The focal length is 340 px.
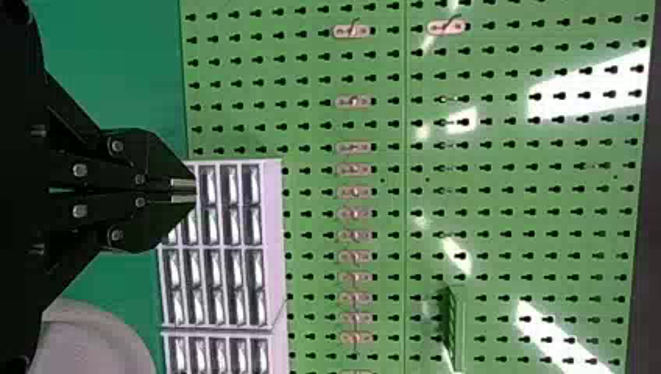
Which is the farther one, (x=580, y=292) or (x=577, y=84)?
(x=580, y=292)

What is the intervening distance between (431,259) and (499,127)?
0.326 meters

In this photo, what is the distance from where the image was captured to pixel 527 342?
77.1cm

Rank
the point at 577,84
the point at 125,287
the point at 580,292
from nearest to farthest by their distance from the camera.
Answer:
the point at 125,287, the point at 577,84, the point at 580,292

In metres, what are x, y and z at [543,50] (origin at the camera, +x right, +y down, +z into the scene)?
(0.446, -0.290, 0.696)

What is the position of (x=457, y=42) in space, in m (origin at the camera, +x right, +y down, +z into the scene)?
(0.270, -0.311, 0.708)

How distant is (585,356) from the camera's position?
0.759m

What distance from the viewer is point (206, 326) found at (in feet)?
2.166

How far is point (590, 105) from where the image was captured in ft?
2.300

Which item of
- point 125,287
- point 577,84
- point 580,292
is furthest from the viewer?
point 580,292

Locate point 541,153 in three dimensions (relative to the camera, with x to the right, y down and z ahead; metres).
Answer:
(0.457, -0.078, 0.720)

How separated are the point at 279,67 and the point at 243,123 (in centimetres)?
14.8

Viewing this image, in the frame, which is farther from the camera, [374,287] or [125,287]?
[374,287]

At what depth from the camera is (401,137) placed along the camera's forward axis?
73.9cm

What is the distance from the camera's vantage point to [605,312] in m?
0.745

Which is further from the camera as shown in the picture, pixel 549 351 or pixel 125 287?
pixel 549 351

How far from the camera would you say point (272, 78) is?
29.42 inches

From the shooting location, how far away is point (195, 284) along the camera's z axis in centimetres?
65.0

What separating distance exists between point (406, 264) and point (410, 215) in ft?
0.370

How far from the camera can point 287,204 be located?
776 mm

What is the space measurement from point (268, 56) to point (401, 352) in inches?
29.45

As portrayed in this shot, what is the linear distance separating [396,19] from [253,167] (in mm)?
439

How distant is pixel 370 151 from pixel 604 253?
1.838 ft
